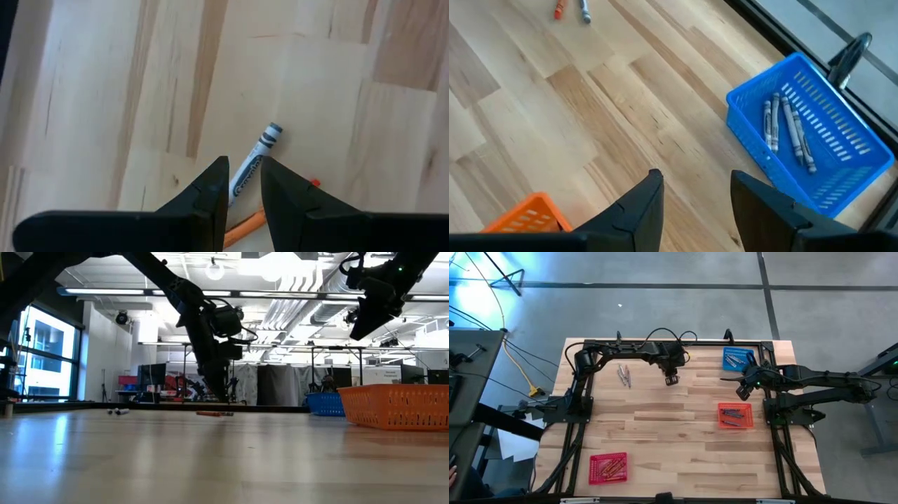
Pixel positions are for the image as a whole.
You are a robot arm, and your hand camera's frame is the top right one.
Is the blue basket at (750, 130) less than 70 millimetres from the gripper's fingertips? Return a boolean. False
